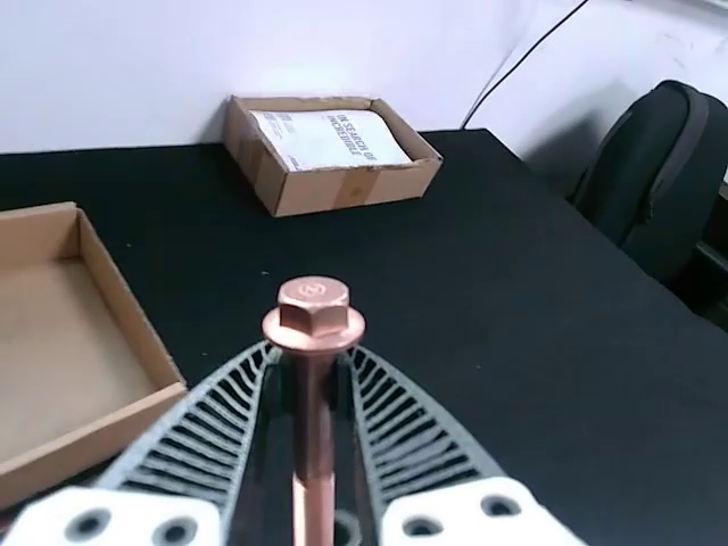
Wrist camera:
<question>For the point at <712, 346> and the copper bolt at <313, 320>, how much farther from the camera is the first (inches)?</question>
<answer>18.6</answer>
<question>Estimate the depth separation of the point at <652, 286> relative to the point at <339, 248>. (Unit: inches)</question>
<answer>6.9</answer>
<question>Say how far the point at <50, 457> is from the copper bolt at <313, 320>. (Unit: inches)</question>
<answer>7.4</answer>
